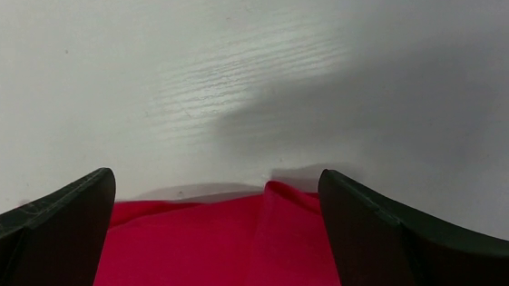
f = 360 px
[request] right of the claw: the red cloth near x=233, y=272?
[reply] Yes.
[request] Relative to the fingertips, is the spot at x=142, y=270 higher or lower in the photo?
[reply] Lower.
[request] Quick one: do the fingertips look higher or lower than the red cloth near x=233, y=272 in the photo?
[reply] Higher.
